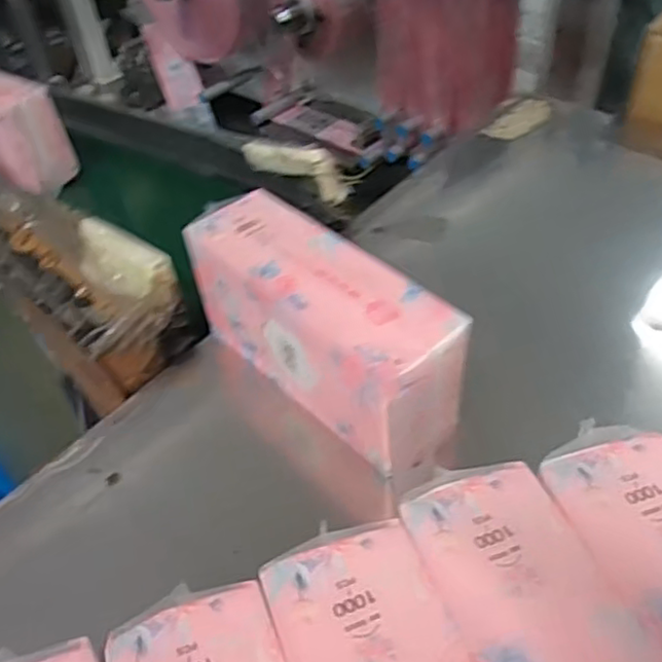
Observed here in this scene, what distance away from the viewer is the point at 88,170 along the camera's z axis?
38.57 inches

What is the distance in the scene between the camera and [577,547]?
1.211ft

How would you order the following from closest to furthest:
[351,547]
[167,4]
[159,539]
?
[351,547] < [159,539] < [167,4]

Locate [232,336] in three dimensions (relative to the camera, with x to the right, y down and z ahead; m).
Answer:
(-0.095, 0.005, 0.652)

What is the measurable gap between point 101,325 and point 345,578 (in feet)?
1.341

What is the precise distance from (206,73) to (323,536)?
2.469 meters

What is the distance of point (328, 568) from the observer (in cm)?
37.5

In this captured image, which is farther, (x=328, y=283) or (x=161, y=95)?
(x=161, y=95)

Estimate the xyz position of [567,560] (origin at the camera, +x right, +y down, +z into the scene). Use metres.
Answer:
(0.128, 0.124, 0.364)

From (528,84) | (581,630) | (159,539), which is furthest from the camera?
(528,84)

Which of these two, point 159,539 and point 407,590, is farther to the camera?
point 159,539

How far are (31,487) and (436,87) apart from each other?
1455 mm

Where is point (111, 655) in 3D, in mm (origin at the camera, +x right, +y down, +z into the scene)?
(-114, 169, 351)

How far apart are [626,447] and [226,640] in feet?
0.855

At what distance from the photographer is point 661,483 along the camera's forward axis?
39.1cm

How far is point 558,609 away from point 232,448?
420mm

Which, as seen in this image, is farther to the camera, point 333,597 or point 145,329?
point 145,329

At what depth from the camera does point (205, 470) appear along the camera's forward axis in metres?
0.671

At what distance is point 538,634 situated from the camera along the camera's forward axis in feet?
1.111

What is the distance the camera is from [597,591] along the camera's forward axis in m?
0.349

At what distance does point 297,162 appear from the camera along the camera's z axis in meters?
0.751

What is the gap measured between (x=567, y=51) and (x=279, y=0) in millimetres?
775

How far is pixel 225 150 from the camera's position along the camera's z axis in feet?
2.802
